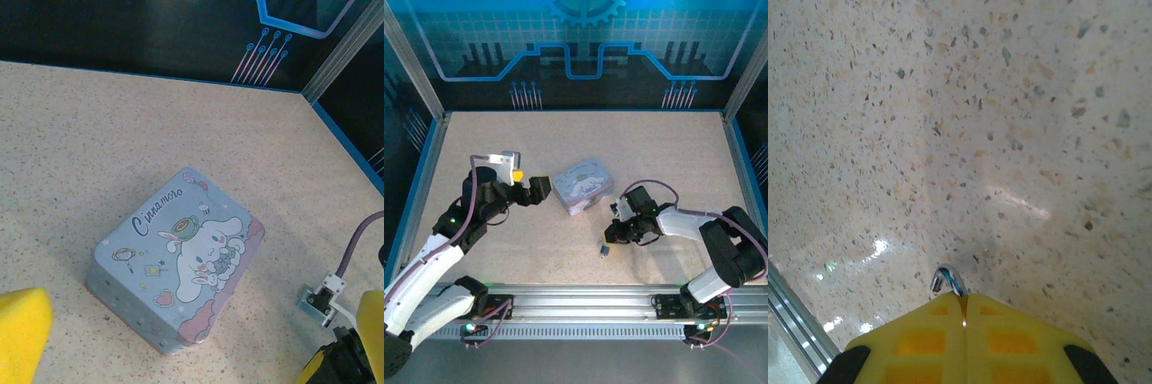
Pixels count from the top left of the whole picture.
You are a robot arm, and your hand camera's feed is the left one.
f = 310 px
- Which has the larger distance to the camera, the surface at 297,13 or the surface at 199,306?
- That's the surface at 297,13.
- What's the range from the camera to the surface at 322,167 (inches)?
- 26.2 in or so.
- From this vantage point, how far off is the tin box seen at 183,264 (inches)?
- Somewhere near 12.1 in.
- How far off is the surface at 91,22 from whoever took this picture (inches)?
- Roughly 20.3 in.
